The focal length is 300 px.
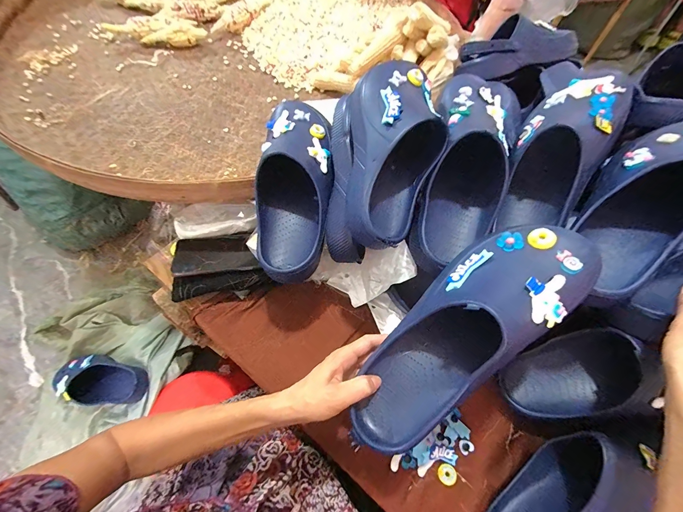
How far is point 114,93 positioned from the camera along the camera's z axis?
0.756 m

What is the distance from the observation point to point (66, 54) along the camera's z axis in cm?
83.9

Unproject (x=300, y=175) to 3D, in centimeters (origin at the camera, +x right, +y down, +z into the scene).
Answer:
(-5.9, -11.6, 43.4)

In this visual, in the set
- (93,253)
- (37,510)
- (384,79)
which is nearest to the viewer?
(37,510)

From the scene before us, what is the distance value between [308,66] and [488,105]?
0.545 meters

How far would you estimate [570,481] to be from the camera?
1.328ft

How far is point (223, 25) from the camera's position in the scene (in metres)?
0.833

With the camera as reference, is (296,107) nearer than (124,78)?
Yes

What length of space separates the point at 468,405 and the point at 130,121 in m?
0.917

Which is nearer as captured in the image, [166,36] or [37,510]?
[37,510]

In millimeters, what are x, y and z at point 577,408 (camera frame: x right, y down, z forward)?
(323, 209, 411)

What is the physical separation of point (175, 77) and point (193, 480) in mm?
892

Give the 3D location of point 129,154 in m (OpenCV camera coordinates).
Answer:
(-0.455, -0.217, 0.645)

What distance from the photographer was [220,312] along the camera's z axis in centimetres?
52.1

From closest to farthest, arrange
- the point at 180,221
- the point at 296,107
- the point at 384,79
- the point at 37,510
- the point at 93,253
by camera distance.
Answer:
the point at 37,510, the point at 384,79, the point at 296,107, the point at 180,221, the point at 93,253

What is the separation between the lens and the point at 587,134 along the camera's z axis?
0.378 meters

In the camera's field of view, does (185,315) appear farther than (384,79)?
Yes

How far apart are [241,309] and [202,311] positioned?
0.222 ft

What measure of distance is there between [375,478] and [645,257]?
44.7 centimetres

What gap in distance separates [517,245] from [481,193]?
0.238 metres

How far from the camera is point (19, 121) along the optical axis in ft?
2.248

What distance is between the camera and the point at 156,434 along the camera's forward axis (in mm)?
335

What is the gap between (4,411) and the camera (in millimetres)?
1081
